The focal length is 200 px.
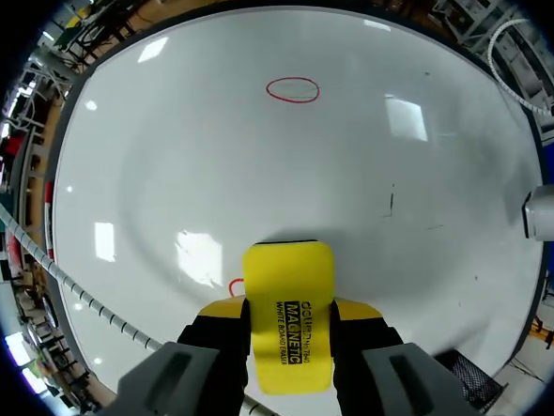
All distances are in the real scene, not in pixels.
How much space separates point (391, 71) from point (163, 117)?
215 mm

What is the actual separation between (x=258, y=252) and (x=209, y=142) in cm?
9.3

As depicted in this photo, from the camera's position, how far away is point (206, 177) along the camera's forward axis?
137mm

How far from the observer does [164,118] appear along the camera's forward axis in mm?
144

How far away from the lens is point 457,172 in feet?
0.397

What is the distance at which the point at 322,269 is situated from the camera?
9.2 centimetres

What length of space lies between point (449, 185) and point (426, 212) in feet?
0.127

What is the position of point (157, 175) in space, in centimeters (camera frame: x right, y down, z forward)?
(-9.9, -2.7, 14.1)

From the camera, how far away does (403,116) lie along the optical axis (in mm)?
128

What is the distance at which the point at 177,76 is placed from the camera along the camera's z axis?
0.148 m

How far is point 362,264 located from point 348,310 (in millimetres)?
53

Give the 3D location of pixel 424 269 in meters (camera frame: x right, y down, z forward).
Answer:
(0.117, 0.049, 0.119)

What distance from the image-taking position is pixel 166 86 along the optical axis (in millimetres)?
148

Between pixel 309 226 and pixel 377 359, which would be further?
pixel 309 226

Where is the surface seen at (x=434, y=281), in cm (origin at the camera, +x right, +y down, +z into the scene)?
(13.0, 6.0, 11.7)

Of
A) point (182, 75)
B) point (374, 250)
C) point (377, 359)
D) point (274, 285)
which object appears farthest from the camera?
point (182, 75)

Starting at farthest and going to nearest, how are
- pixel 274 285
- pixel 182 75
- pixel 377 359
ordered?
pixel 182 75, pixel 274 285, pixel 377 359

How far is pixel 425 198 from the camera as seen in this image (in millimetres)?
123

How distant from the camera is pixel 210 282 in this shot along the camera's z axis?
0.132 meters

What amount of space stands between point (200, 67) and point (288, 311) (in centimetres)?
21.3

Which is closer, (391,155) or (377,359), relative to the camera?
(377,359)

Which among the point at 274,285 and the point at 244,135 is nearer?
the point at 274,285

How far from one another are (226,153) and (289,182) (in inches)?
1.99
